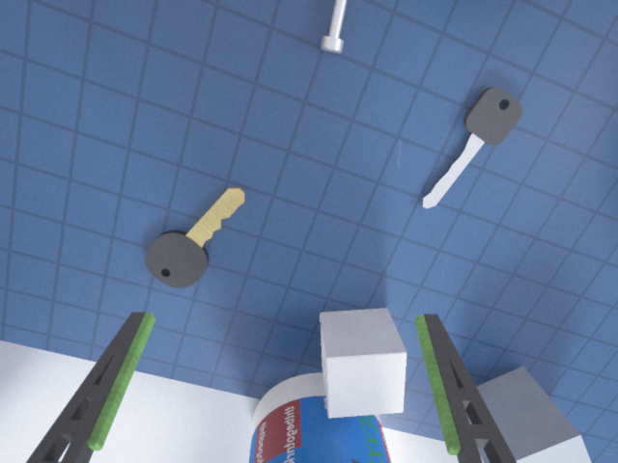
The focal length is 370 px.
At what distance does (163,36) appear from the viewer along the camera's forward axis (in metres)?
0.130

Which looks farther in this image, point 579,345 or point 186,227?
point 579,345

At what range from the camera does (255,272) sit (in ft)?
0.545

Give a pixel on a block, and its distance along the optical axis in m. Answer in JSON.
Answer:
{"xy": [362, 363], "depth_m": 0.148}

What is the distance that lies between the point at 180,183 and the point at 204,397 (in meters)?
0.116

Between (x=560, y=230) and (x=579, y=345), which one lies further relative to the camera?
(x=579, y=345)

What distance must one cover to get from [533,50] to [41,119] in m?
0.185

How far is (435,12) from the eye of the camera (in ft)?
0.432

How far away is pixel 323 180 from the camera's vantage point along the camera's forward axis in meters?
0.152

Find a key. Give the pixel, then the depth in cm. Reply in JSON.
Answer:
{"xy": [189, 245], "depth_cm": 15.6}

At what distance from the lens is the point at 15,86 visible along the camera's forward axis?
13.4 cm

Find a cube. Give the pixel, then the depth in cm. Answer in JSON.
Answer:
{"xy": [530, 421], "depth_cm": 17.0}

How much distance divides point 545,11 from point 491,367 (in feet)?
0.532

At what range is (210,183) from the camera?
0.150 metres

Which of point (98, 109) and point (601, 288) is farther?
point (601, 288)

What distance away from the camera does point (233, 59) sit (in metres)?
0.134

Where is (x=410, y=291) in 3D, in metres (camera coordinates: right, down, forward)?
(0.048, 0.028, 0.174)

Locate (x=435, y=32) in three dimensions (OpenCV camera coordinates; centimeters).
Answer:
(4.6, -7.2, 13.4)

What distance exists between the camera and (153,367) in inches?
7.19

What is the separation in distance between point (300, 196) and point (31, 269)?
12.1 cm
